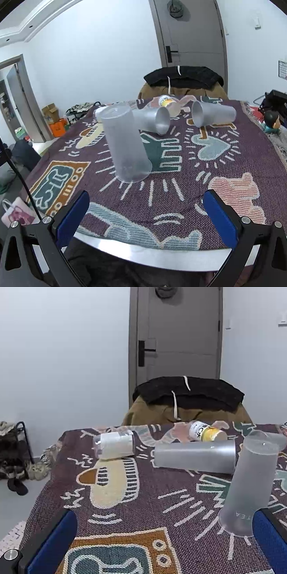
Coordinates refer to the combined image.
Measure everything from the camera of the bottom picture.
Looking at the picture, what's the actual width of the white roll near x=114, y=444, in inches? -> 3.7
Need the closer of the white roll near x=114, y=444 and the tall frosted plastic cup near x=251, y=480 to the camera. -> tall frosted plastic cup
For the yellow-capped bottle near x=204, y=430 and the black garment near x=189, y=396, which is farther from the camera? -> black garment
